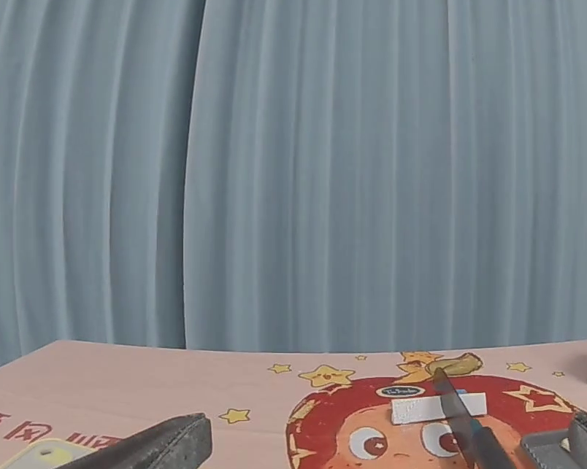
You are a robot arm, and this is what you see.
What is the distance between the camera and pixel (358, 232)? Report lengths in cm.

Pixel (358, 232) sits about 113.8 cm away.

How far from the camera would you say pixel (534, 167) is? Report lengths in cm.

Pixel (534, 167) sits about 109.1 cm away.

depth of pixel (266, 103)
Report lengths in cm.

Depth: 114.8 cm.

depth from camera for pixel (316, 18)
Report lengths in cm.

113.8 cm from the camera.

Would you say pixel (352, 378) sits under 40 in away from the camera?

Yes.

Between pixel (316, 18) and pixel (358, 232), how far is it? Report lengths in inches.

My estimate is 27.8 in.

